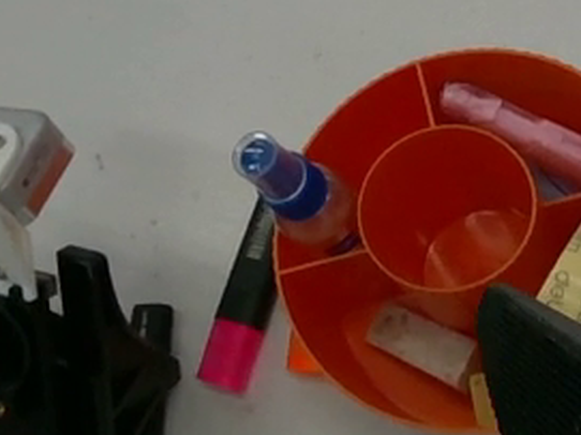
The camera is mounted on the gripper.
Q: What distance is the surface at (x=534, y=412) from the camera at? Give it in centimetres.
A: 12.5 centimetres
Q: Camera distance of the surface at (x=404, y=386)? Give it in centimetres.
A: 35.3 centimetres
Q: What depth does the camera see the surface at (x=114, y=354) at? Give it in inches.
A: 14.6 inches
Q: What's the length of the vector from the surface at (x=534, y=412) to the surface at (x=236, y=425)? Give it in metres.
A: 0.318 metres
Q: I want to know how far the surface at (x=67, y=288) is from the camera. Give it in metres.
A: 0.345 metres
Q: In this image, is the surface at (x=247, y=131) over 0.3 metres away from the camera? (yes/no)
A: Yes
